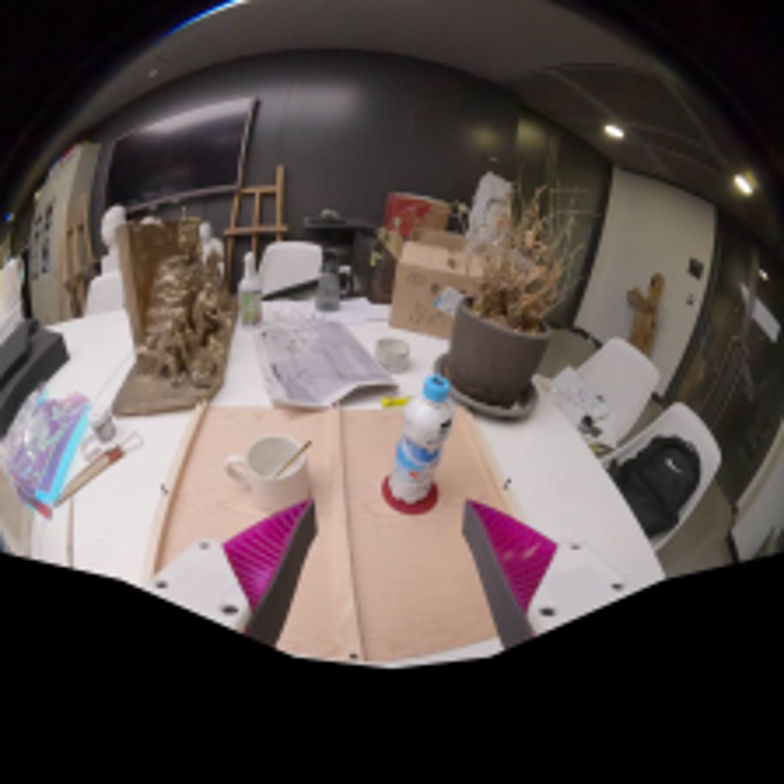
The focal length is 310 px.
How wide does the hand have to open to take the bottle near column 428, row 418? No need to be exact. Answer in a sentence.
The bottle near column 428, row 418 is approximately 5 centimetres in width.
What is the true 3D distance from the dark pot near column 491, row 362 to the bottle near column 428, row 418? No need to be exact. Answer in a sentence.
The distance separating the dark pot near column 491, row 362 and the bottle near column 428, row 418 is roughly 31 centimetres.
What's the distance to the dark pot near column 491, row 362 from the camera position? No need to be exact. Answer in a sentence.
The dark pot near column 491, row 362 has a depth from the camera of 60 centimetres.
